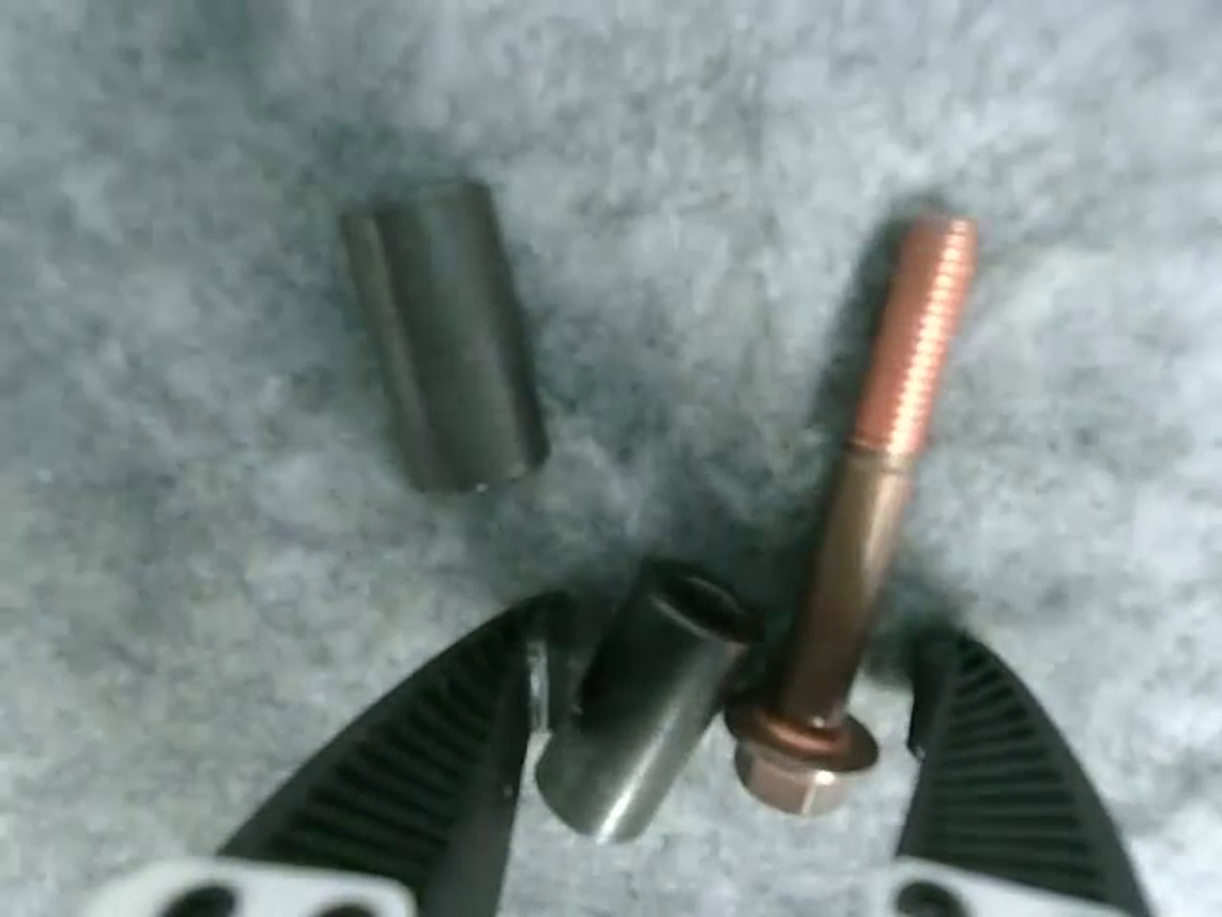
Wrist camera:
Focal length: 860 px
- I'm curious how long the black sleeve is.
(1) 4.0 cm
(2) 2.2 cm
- (1)
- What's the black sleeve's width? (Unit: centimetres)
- 1.8 cm
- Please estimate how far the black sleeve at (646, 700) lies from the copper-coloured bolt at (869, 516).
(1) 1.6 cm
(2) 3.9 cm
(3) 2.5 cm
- (2)
